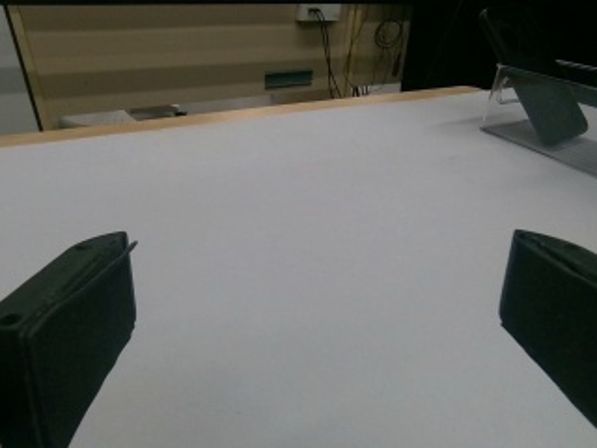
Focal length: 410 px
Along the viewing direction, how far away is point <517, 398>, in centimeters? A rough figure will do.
18 cm
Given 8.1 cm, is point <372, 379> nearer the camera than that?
No
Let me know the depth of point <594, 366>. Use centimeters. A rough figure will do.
7 cm
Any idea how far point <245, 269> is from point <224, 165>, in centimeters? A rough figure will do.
15 cm
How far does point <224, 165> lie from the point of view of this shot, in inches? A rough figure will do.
14 in
